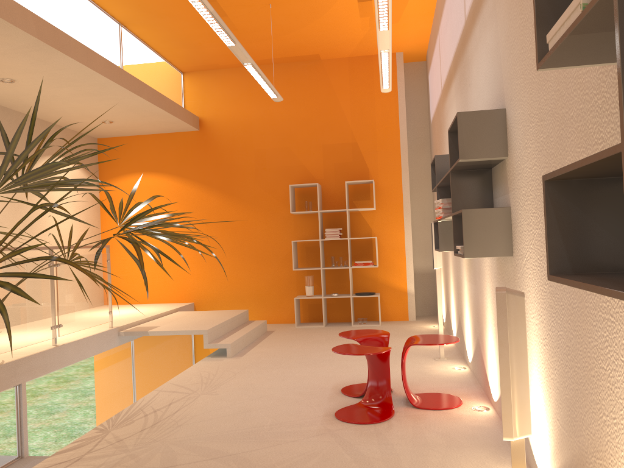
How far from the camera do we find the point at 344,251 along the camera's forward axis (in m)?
7.85

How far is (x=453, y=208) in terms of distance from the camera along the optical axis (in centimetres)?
338

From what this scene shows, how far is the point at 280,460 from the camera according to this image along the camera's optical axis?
116 inches

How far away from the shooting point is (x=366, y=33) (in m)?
6.99

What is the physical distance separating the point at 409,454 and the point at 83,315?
3.67m

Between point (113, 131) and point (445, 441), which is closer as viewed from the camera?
point (445, 441)

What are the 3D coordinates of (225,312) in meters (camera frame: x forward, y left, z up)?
(7.15, 1.15, -1.04)

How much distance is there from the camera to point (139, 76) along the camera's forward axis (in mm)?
6810

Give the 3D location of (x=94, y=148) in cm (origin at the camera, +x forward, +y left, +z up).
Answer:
(834, 335, 132)

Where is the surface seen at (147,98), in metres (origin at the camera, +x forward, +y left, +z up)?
(6.43, 1.96, 1.61)

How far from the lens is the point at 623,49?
88 cm

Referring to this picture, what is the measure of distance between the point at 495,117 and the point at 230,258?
5.74m

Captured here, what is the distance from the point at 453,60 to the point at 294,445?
11.8 ft

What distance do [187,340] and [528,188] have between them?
21.0 ft

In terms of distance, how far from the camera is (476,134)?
2900mm

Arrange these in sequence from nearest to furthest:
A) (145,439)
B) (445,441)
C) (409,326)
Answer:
(445,441), (145,439), (409,326)

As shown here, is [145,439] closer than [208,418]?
Yes

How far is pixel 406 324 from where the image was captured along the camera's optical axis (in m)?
7.39

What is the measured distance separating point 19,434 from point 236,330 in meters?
2.69

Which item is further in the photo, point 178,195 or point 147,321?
point 178,195

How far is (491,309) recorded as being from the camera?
359 centimetres

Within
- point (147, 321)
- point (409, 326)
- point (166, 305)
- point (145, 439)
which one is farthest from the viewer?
point (166, 305)

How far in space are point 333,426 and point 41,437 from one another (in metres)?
2.77
